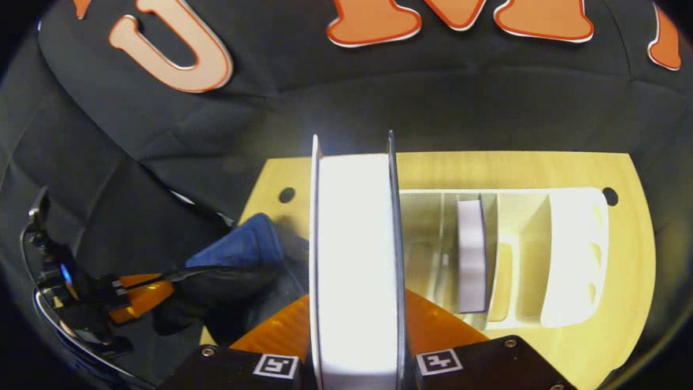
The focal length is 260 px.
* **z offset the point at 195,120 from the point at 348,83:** 144 millimeters
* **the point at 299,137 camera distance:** 581 millimeters
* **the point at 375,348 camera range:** 85 millimeters
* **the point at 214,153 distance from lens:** 681 millimeters
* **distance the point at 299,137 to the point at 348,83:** 232 millimeters
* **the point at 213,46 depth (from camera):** 300 millimeters
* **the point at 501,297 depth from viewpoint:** 381 millimeters
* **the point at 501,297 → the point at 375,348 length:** 428 millimeters
